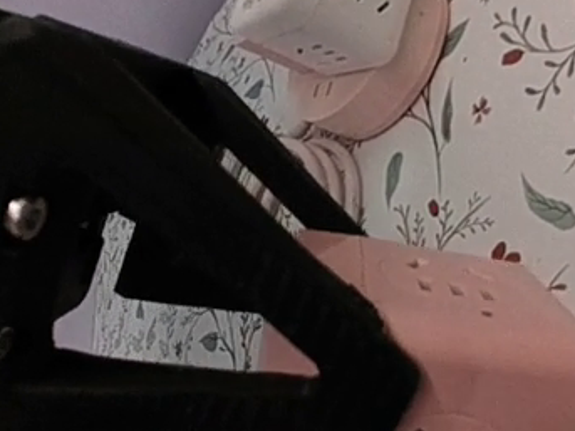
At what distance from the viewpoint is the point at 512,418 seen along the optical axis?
0.08 metres

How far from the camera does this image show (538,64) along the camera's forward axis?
19.9cm

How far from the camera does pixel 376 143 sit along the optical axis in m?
0.28

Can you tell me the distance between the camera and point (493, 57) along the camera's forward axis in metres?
0.22

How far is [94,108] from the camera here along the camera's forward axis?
0.07 m

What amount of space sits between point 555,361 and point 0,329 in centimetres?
8.7

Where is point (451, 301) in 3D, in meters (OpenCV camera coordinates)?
(0.029, 0.015, 0.097)

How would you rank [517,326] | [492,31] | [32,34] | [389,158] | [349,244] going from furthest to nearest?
[389,158] > [492,31] > [349,244] > [517,326] > [32,34]

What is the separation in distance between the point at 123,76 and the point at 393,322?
53 millimetres

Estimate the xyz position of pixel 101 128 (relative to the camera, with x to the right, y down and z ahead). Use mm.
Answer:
(-24, -11, 69)

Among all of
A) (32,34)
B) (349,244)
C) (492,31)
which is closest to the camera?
(32,34)

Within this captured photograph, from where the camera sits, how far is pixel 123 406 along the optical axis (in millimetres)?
80

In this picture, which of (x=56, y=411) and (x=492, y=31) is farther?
(x=492, y=31)

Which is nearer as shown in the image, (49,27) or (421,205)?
(49,27)

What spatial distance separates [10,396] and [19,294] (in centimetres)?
1.6

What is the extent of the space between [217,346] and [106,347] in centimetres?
32.4

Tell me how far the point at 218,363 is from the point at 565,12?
0.953 ft

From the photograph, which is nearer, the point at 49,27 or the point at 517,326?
the point at 49,27

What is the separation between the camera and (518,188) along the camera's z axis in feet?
0.64

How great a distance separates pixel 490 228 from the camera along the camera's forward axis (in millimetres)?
201

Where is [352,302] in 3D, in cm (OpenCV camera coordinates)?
(0.9, 1.2, 8.0)

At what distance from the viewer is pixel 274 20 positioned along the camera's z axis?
21.9 cm
